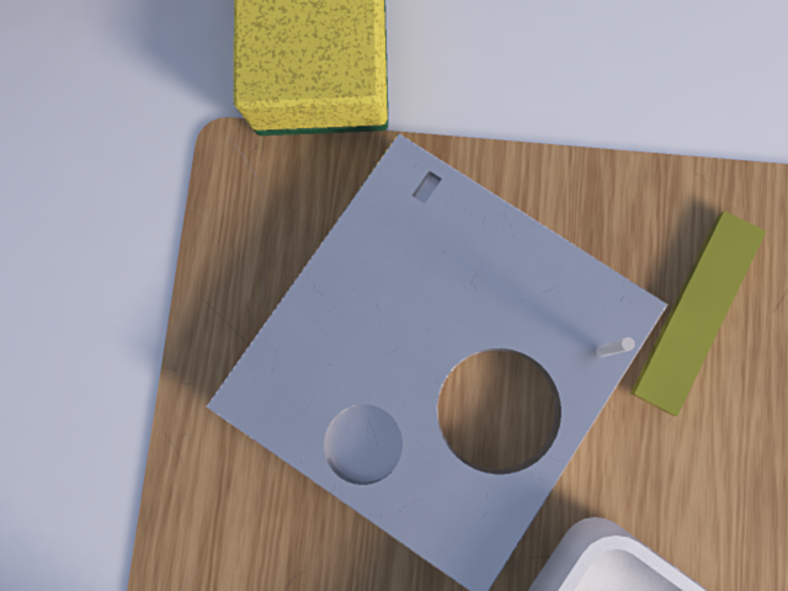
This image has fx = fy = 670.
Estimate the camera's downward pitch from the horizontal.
80°
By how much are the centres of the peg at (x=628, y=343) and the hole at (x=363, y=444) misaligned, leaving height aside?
101 mm
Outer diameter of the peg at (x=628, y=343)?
4 mm
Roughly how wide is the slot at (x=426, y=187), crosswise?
7 mm
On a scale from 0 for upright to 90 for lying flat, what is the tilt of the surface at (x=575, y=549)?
0°
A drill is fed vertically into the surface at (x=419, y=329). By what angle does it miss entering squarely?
0°
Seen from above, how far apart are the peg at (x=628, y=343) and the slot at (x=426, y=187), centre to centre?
97 mm
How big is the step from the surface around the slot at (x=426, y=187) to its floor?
6 mm
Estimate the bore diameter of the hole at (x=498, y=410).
49 mm
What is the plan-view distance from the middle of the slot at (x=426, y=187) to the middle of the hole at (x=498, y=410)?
95 mm
